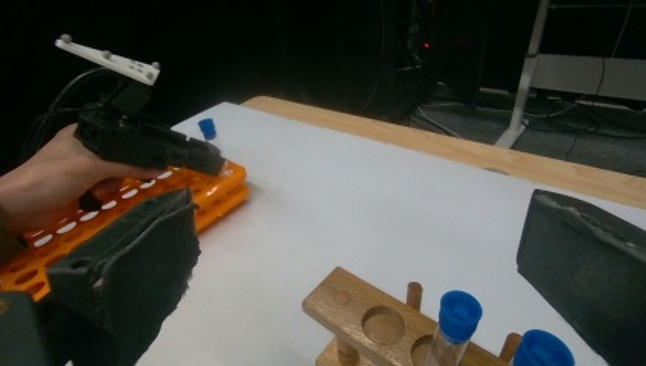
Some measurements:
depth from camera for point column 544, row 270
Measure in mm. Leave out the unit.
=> 79
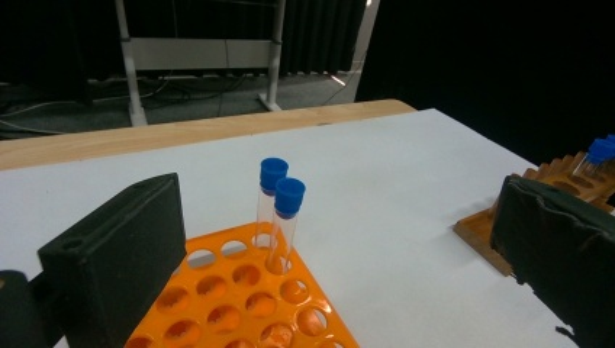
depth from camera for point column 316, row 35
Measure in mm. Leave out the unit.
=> 2355
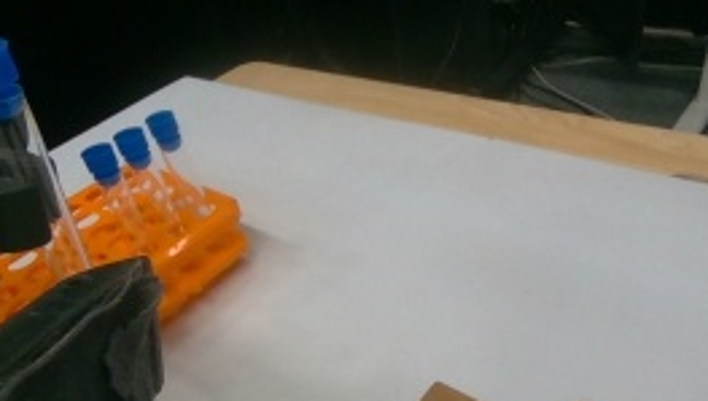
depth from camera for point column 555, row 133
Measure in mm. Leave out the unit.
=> 508
